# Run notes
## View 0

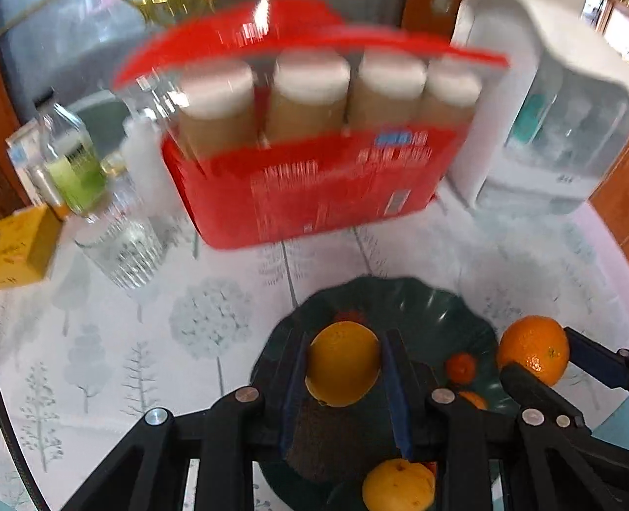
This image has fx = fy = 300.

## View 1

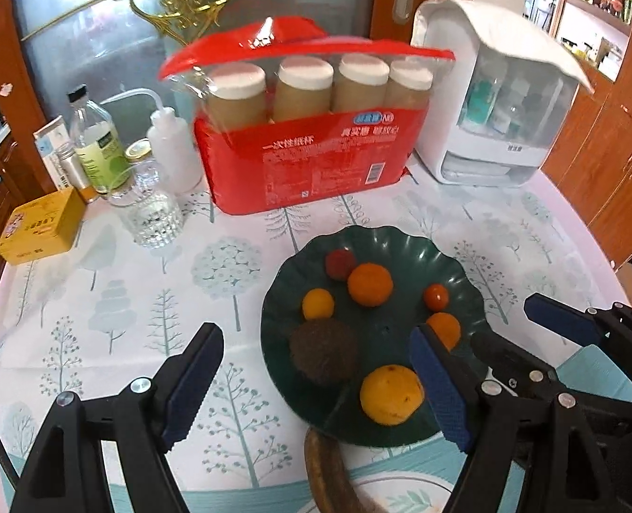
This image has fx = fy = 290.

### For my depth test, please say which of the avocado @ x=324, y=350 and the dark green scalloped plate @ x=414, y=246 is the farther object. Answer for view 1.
The dark green scalloped plate.

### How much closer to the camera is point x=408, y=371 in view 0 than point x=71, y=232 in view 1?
24.6 centimeters.

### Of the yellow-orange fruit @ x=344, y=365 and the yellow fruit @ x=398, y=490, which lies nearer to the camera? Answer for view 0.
The yellow-orange fruit.

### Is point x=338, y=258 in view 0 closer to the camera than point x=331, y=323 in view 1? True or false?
False.

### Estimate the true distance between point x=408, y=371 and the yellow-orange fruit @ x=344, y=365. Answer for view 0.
3.4 centimeters.

